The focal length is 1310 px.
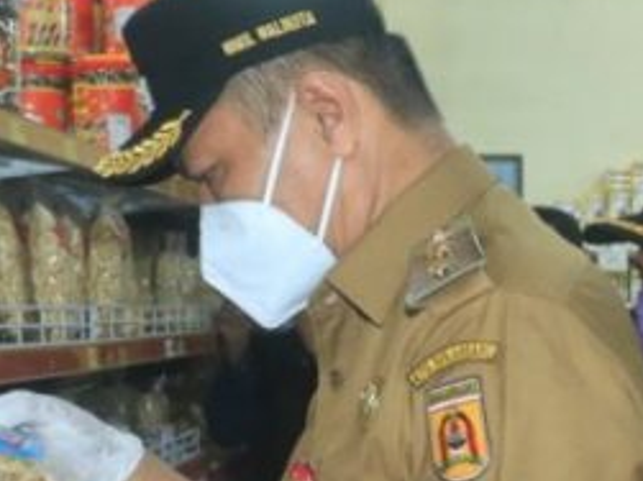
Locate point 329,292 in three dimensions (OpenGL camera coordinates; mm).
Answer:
(10, -76, -1906)

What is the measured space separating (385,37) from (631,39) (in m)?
8.43

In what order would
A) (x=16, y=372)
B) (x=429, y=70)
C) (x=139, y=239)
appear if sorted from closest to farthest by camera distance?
(x=16, y=372) → (x=139, y=239) → (x=429, y=70)

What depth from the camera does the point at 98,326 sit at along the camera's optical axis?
310cm

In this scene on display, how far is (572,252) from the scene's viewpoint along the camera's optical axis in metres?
1.75

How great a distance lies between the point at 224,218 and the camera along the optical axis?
1912 millimetres

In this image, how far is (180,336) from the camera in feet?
12.1

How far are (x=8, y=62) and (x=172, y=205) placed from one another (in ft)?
4.95

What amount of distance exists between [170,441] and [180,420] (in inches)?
12.5

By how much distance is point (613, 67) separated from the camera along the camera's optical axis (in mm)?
9949

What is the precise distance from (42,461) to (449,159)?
0.81 m

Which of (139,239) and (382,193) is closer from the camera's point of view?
(382,193)

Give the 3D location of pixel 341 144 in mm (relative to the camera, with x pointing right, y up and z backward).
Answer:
(24, 127, -1798)

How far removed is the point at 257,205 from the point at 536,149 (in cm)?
826

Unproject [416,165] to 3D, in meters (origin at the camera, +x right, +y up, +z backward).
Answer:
(0.12, 0.10, -1.82)

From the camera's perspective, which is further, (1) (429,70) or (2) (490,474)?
(1) (429,70)

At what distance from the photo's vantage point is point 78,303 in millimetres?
3060

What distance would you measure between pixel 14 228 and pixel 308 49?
135cm

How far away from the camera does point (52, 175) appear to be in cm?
330

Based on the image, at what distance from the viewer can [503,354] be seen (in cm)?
153

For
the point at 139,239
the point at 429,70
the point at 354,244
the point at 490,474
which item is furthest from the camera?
the point at 429,70

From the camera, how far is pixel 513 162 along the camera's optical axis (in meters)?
9.82
